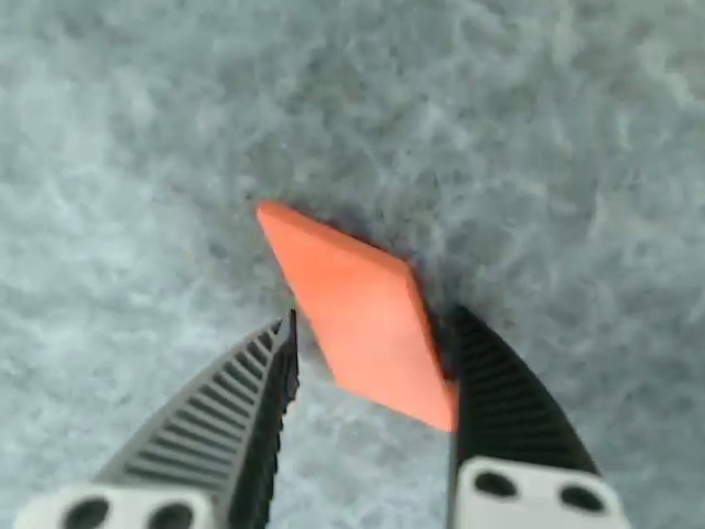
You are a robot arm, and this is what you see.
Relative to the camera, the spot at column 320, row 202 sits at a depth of 11.1 cm.
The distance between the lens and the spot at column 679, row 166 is 10.8 cm.
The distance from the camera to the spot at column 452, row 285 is 11.8 cm.
